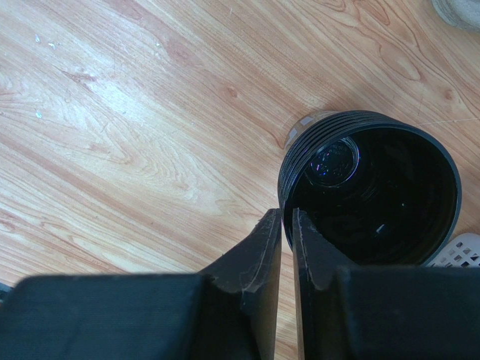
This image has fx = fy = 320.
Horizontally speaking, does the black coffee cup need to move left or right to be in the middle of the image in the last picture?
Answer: Left.
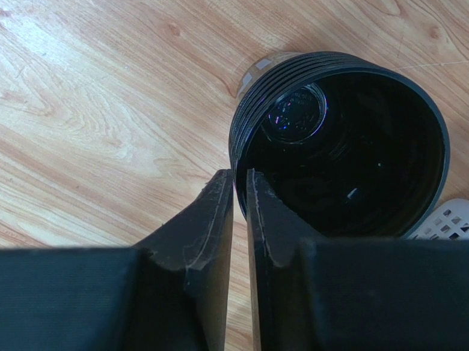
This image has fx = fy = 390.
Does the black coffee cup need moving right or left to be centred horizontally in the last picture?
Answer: Left.
